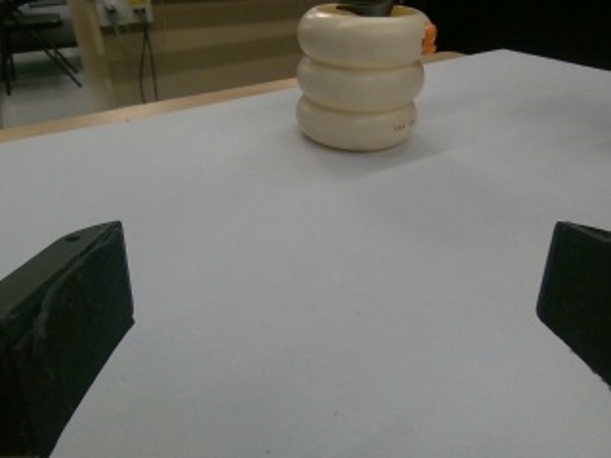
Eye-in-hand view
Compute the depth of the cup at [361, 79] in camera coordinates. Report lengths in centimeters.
30.3
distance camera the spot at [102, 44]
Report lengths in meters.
1.349
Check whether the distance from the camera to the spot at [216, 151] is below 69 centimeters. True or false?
True
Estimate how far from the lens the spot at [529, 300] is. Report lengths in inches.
8.1
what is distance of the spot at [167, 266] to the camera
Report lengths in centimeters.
21.8
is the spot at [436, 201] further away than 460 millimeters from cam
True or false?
False
